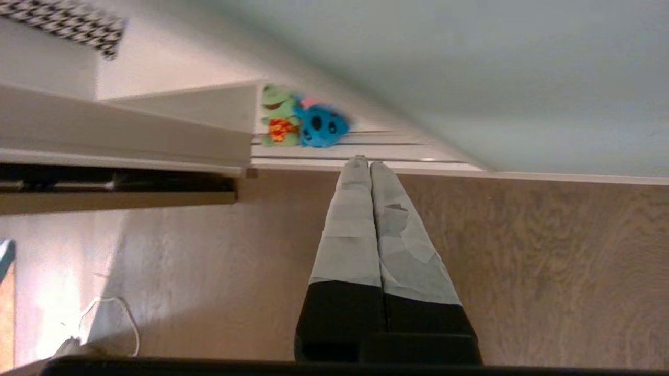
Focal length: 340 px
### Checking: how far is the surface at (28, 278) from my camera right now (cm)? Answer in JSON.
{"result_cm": 207.0}

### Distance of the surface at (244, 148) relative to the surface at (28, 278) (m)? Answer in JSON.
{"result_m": 2.051}

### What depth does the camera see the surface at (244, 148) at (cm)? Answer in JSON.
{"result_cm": 104.8}

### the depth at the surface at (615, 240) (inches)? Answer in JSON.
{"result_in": 27.7}

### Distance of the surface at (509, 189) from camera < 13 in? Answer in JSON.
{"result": false}

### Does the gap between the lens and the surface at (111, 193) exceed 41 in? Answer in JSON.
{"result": false}

